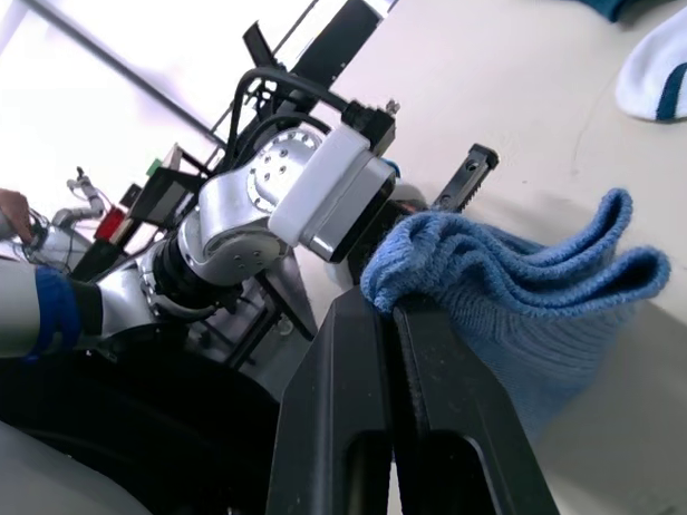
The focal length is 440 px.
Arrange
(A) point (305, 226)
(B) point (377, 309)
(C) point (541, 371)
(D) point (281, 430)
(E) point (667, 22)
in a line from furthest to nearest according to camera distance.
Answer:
(E) point (667, 22), (A) point (305, 226), (C) point (541, 371), (B) point (377, 309), (D) point (281, 430)

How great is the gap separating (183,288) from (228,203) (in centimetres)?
9.0

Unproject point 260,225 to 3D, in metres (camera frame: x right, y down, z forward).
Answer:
(-0.049, -0.019, 0.256)

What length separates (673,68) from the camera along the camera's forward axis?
20.6cm

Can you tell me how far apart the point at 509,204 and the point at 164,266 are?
23.8 centimetres

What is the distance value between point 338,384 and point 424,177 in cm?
28.0

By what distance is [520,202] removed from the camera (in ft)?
0.79

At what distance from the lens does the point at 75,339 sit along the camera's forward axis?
0.32 metres

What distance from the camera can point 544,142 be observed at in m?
0.25

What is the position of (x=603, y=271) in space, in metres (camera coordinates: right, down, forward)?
(0.058, 0.003, 0.096)

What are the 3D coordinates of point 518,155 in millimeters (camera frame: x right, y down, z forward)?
(106, -62, 263)

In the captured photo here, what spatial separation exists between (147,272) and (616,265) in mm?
315

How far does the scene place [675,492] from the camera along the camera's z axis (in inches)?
5.02

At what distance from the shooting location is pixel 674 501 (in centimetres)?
12.7

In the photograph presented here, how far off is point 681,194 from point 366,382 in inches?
7.13

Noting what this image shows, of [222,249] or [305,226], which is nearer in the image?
[305,226]

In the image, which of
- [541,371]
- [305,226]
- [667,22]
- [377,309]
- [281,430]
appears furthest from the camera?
[667,22]

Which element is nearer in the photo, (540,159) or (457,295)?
(457,295)

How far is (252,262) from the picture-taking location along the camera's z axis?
0.939 ft

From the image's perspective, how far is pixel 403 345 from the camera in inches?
2.83

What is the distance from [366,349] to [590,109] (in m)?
0.23

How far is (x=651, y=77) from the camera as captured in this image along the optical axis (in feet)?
0.70

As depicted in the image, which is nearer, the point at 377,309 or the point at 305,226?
the point at 377,309
